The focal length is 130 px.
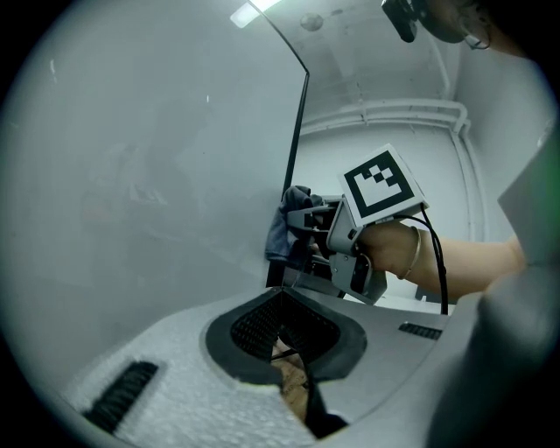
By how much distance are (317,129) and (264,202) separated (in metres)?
2.074

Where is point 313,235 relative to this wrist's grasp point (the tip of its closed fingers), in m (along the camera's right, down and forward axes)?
(0.041, -0.038, 0.082)

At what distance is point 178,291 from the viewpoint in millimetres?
123

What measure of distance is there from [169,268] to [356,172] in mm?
221

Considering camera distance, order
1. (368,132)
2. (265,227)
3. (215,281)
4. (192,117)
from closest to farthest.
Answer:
(192,117) < (215,281) < (265,227) < (368,132)

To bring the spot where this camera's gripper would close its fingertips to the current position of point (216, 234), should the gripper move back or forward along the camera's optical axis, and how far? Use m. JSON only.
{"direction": "forward", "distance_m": 0.053}

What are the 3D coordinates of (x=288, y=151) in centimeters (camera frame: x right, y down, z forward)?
(1.7, -16.4, 27.1)

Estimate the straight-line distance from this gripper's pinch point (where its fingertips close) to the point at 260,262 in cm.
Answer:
13.3

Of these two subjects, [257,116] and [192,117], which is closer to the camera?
[192,117]

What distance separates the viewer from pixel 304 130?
176.7 cm

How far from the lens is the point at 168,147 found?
102 millimetres

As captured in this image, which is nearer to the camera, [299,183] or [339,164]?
[339,164]

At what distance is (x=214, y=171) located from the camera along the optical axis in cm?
15.1

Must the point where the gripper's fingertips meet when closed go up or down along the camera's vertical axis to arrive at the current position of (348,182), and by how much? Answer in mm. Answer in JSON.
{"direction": "up", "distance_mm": 96}

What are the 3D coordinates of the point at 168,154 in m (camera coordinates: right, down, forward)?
(-0.117, -0.074, 0.104)

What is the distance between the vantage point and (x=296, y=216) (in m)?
0.204

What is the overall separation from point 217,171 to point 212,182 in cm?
1.6

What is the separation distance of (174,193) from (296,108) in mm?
357

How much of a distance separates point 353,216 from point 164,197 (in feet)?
0.627

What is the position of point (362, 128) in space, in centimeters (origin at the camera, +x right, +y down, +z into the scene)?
(117.1, -138.7, 145.1)

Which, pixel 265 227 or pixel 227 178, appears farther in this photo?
pixel 265 227

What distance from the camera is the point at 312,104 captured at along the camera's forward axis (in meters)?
1.586

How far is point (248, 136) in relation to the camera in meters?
0.184

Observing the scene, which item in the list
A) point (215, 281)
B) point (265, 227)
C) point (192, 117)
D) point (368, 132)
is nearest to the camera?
point (192, 117)

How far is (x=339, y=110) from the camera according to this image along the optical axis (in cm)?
131.7

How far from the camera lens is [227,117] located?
14.9 cm

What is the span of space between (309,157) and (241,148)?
2059 mm
